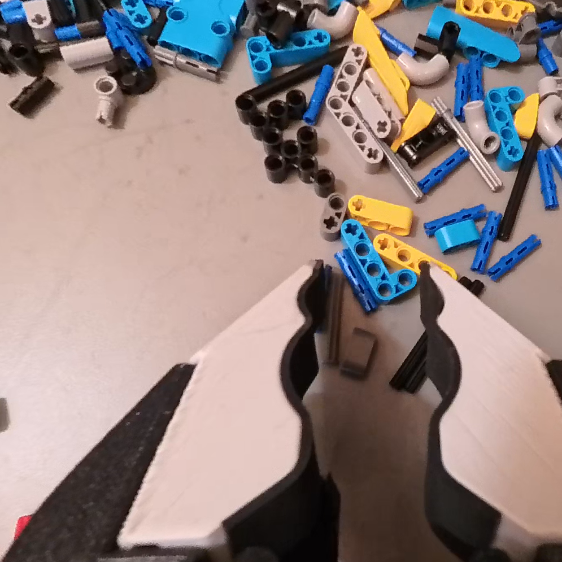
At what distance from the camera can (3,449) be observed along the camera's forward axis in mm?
154

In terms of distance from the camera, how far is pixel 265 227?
16.8cm

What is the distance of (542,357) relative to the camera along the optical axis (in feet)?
0.279

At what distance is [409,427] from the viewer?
142 millimetres

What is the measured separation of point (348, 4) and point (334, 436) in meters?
0.160

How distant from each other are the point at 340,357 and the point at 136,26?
0.144 m

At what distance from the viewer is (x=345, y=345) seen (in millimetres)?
152

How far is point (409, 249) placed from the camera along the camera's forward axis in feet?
0.501

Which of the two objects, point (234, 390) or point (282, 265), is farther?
point (282, 265)

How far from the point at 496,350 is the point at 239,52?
6.12 inches

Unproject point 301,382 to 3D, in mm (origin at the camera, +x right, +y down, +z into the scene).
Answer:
(6, 23, 101)

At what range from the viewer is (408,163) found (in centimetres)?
16.5

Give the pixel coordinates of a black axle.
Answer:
(414,368)

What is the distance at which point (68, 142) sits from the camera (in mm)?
184

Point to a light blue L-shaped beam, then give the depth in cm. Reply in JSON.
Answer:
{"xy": [374, 268], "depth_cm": 15.6}

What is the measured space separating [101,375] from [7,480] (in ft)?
0.125

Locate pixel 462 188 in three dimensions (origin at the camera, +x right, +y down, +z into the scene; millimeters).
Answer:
(70, -35, 165)

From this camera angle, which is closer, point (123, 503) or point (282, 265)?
point (123, 503)
